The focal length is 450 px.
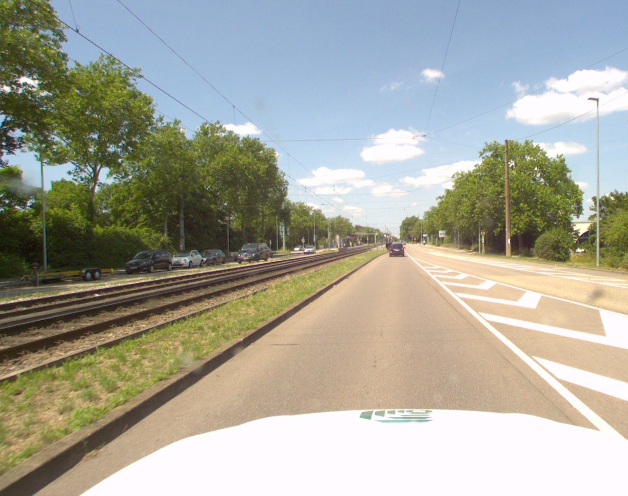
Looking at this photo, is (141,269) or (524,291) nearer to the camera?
(524,291)

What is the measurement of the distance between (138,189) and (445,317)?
163 feet

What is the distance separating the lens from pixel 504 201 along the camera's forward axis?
49271 millimetres

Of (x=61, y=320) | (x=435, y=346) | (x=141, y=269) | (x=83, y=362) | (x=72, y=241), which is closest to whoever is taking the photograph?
(x=83, y=362)

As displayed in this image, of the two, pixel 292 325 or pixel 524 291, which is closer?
pixel 292 325

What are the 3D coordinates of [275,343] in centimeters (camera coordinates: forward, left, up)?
(724, 54, -147)

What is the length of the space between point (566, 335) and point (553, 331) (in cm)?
35

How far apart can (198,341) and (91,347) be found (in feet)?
4.29

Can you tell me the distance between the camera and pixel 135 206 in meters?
51.3

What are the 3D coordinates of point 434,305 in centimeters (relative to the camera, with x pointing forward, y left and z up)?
(1061, -301, -140)

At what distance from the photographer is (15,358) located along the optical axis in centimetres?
691

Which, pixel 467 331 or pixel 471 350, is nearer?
pixel 471 350

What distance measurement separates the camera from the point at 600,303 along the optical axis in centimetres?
1008

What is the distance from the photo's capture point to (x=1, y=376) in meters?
5.25

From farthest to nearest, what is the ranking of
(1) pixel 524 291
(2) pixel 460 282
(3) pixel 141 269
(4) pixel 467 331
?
(3) pixel 141 269
(2) pixel 460 282
(1) pixel 524 291
(4) pixel 467 331

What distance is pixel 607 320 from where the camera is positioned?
308 inches

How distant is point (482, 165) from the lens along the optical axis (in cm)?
5667

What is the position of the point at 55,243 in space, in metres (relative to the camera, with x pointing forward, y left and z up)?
(34.16, 17.22, 0.34)

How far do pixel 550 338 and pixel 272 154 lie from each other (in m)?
67.9

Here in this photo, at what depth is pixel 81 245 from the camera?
3555 cm

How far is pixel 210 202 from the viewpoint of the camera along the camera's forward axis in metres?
54.9

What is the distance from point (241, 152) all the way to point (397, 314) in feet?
184

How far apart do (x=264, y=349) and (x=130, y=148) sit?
123 feet
